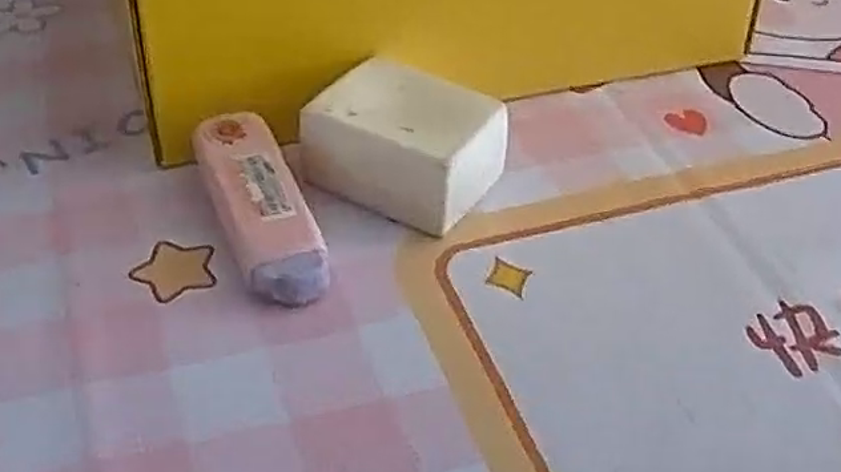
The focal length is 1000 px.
(1) Which way should the gripper drift, right or left, to bump into the purple cap at (257, 204)?
Solution: left
(2) If the purple cap at (257, 204) were nudged slightly to the right from the camera's view, would the purple cap at (257, 204) and the white block at (406, 138) end up further apart or closer together?
Solution: closer together
